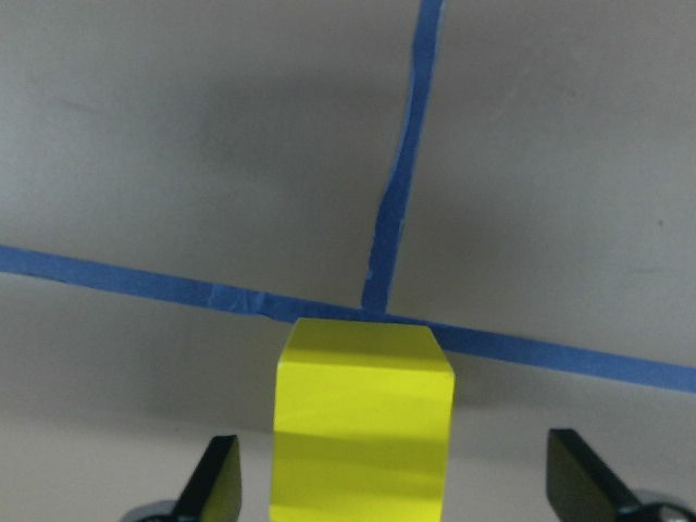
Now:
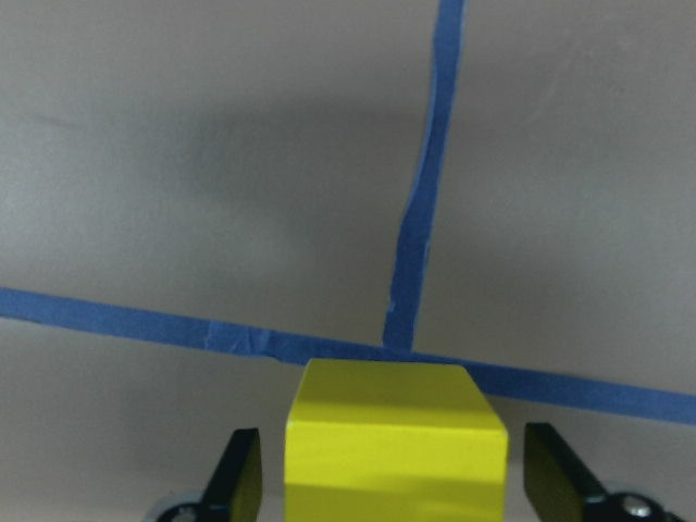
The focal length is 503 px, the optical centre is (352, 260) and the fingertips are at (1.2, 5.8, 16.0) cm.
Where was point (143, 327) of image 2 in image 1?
[154, 288]
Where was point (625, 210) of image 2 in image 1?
[572, 197]
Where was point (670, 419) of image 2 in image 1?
[602, 375]
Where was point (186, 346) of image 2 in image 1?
[192, 305]
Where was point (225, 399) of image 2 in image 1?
[225, 352]
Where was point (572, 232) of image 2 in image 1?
[526, 214]
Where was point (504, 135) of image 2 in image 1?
[470, 130]
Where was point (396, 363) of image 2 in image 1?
[372, 323]
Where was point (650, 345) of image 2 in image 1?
[588, 310]
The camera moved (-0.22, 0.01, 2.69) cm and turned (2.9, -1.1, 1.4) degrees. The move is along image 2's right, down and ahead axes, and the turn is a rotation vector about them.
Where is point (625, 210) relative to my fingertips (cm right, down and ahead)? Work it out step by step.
In image 1: (572, 197)
Lens distortion: small
Corrected for the turn = (572, 197) rotated by (-2.9, 1.1, -1.4) degrees = (581, 217)
Shift in x = 581 − 625 = -44 px
Pixels from centre = 581 − 352 = 229 px
Depth = (focal length × move right − pixels from centre × move ahead) ÷ shift = (503 × (-0.22) − 229 × 2.69) ÷ (-44) = (-110.66 − 616.01) ÷ (-44) = -726.67 ÷ (-44) = 16.5 cm
Right of the camera = (x − centre x) × depth ÷ focal length = (625 − 352) × 16.5 ÷ 503 = 9.0 cm
Down from the camera = (y − centre y) × depth ÷ focal length = (210 − 260) × 16.5 ÷ 503 = -1.6 cm
From the fingertips = (right, down, depth) − fingertips = (9.0, -1.6, 16.5) − (1.2, 5.8, 16.0) = (7.8, -7.4, 0.5) cm
Would closing now pinch that exact spot? no
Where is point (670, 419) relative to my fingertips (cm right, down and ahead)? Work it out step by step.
In image 1: (602, 375)
Lens distortion: small
Corrected for the turn = (602, 375) rotated by (-2.9, 1.1, -1.4) degrees = (621, 397)
Shift in x = 621 − 670 = -49 px
Pixels from centre = 621 − 352 = 269 px
Depth = (focal length × move right − pixels from centre × move ahead) ÷ shift = (503 × (-0.22) − 269 × 2.69) ÷ (-49) = (-110.66 − 723.61) ÷ (-49) = -834.27 ÷ (-49) = 17.0 cm
Right of the camera = (x − centre x) × depth ÷ focal length = (670 − 352) × 17.0 ÷ 503 = 10.7 cm
Down from the camera = (y − centre y) × depth ÷ focal length = (419 − 260) × 17.0 ÷ 503 = 5.4 cm
From the fingertips = (right, down, depth) − fingertips = (10.7, 5.4, 17.0) − (1.2, 5.8, 16.0) = (9.5, -0.4, 1.0) cm
Would closing now pinch that exact spot? no
